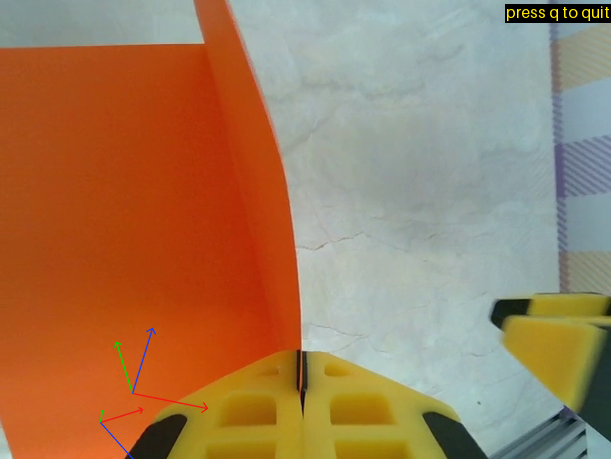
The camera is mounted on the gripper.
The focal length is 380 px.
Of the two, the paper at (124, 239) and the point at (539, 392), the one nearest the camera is the paper at (124, 239).
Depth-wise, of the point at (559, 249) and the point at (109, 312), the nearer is the point at (109, 312).
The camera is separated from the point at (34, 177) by eighteen centimetres.
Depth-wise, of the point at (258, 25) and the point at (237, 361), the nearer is the point at (237, 361).
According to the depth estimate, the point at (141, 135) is nineteen centimetres from the camera.
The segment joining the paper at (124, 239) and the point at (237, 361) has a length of nine centimetres.
